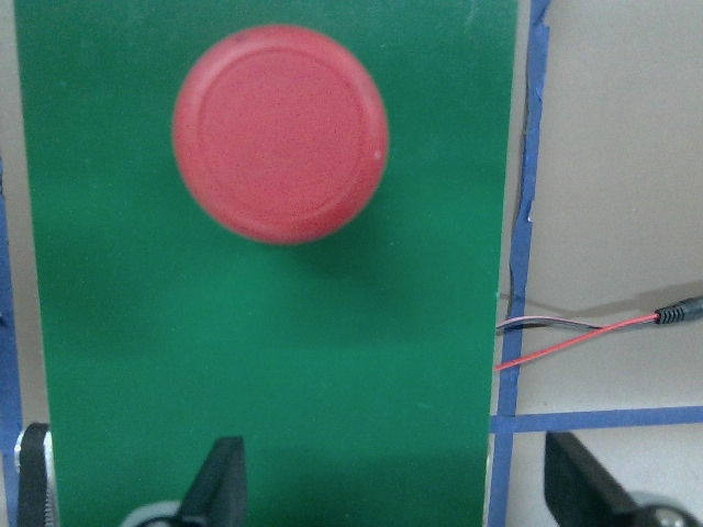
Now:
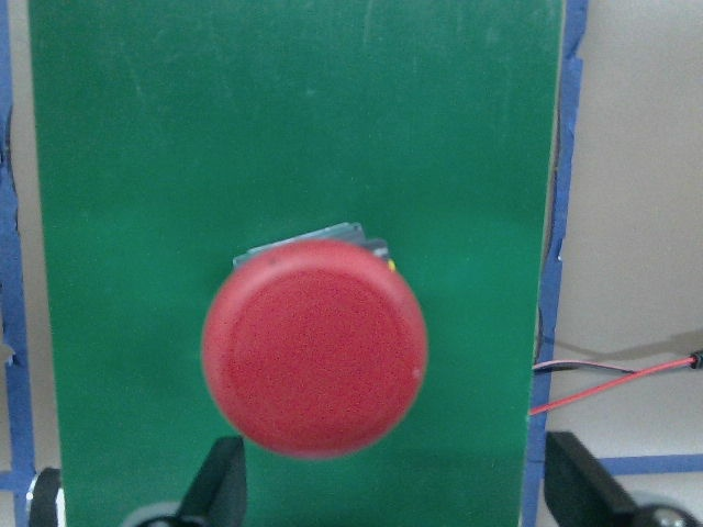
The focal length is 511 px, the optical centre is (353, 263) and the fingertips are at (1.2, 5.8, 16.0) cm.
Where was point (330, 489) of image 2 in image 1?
[311, 444]
